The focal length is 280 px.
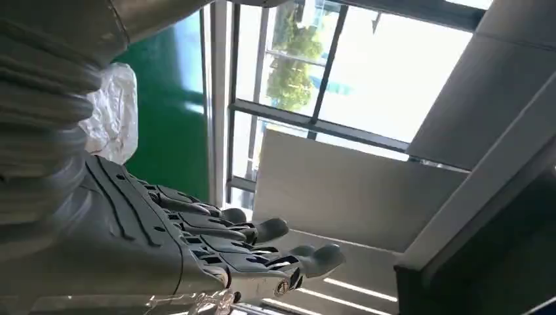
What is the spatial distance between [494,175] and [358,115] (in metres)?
1.597

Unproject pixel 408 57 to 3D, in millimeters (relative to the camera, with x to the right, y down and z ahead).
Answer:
(1310, -1030, 2854)

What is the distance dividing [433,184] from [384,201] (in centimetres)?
62.9

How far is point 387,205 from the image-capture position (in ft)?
12.476

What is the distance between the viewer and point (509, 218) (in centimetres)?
312.8

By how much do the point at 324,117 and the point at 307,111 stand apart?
0.217 meters

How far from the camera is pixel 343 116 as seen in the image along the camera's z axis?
3.408m

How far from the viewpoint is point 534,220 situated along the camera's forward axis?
3.042 meters

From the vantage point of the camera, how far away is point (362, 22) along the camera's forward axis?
2.785 m

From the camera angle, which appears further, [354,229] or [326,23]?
[354,229]

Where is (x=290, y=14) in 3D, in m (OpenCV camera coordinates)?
(0.119, -1.493, 2.908)

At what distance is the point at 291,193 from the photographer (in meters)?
4.037

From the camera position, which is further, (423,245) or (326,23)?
(423,245)

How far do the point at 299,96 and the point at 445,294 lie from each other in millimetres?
3514

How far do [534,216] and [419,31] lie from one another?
2331mm

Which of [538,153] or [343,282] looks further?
[343,282]

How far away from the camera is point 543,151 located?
2756mm

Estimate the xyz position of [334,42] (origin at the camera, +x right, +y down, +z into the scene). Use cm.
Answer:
(57.9, -121.8, 294.9)

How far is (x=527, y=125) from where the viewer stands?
267.9 centimetres

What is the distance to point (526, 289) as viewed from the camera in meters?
3.025

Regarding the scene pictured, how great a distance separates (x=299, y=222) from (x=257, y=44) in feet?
8.547
